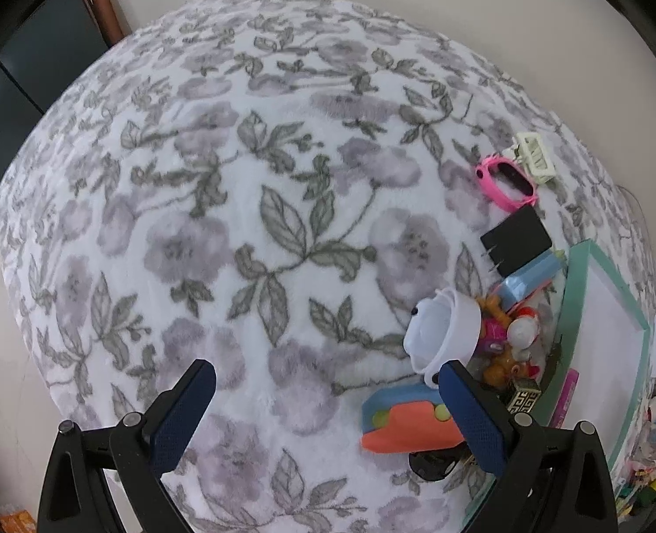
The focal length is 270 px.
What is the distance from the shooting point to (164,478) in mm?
129

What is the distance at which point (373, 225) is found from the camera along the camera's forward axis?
187 mm

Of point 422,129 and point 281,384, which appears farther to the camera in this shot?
point 422,129

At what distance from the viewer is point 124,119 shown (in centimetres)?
21.1

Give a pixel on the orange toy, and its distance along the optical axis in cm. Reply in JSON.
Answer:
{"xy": [408, 425], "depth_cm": 12.9}

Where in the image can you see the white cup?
(443, 331)

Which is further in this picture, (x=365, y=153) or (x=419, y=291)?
(x=365, y=153)

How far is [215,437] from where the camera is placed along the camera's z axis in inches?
5.67

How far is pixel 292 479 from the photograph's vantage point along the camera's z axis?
0.458ft

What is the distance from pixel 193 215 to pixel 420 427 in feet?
0.684

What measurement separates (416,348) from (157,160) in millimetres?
260

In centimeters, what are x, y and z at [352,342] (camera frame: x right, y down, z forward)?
(1.5, 4.8, 16.7)

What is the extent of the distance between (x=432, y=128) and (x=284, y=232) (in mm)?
171

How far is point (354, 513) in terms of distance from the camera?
0.134 metres

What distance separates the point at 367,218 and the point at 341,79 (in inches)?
6.47

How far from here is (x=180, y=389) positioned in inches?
3.11

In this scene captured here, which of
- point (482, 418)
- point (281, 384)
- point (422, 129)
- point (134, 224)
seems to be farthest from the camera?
point (422, 129)

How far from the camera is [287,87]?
221mm

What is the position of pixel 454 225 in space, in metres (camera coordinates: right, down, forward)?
(0.098, -0.033, 0.192)
